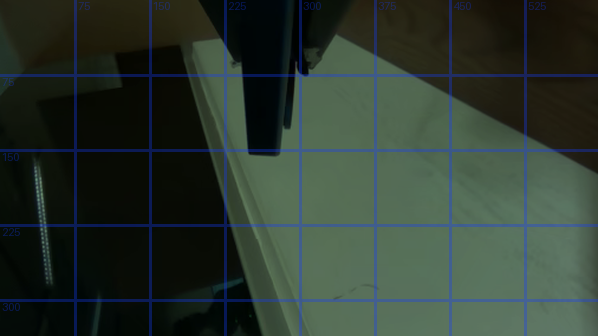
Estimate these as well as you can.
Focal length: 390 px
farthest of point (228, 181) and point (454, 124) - point (454, 124)
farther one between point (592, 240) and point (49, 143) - point (49, 143)
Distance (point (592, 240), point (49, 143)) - 0.749 m
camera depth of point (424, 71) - 0.675 m
